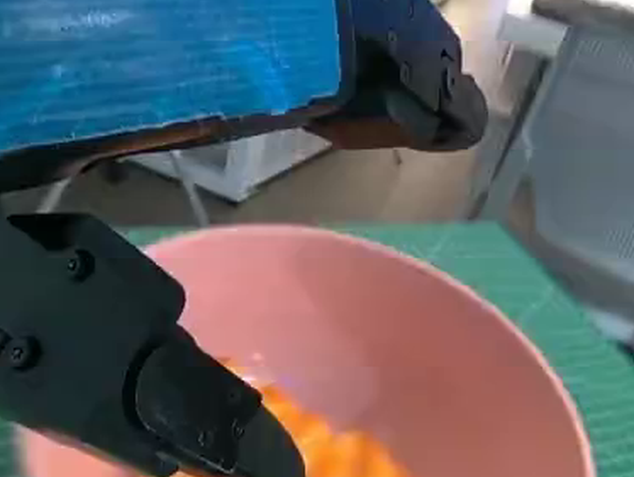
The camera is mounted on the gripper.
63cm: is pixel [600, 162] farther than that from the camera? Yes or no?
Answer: Yes.
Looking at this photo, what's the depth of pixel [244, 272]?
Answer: Pixel [244, 272] appears at a camera distance of 32.0cm.
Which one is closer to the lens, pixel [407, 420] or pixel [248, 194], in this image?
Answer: Between pixel [407, 420] and pixel [248, 194], the one that comes first in depth is pixel [407, 420].
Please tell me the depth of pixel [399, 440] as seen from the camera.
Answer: Pixel [399, 440] lies at roughly 32.1cm from the camera.
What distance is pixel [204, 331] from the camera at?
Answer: Relative to the camera, pixel [204, 331] sits at a depth of 31.2cm.
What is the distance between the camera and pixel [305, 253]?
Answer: The camera is separated from pixel [305, 253] by 32.9cm.
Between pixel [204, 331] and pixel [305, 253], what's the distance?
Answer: The straight-line distance between pixel [204, 331] and pixel [305, 253] is 6.1cm.
